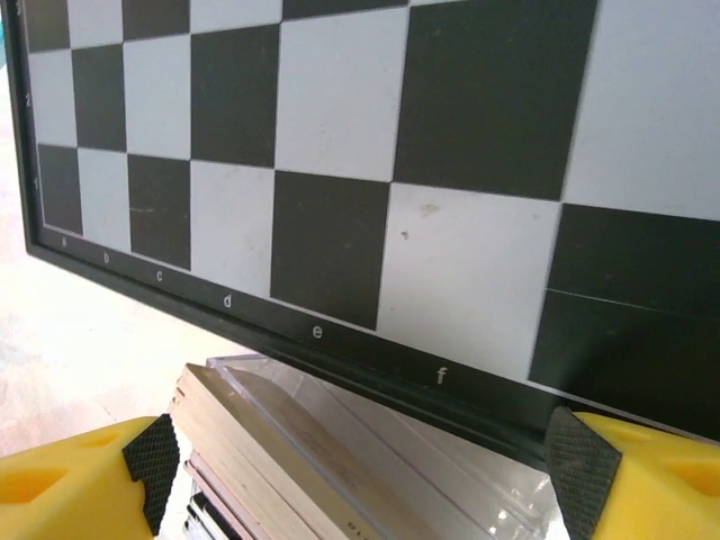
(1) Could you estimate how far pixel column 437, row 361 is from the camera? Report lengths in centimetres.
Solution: Estimated at 11.1 centimeters.
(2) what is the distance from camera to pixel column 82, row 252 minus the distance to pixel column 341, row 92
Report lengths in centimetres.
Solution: It's 9.2 centimeters farther away.
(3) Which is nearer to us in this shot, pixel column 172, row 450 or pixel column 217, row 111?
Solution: Pixel column 172, row 450 is closer.
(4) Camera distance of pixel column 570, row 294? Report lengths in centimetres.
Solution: 9.1 centimeters.
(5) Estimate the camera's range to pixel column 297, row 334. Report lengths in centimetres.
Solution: 13.7 centimeters, roughly.
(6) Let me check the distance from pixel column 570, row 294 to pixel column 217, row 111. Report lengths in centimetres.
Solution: I'd say 11.6 centimeters.
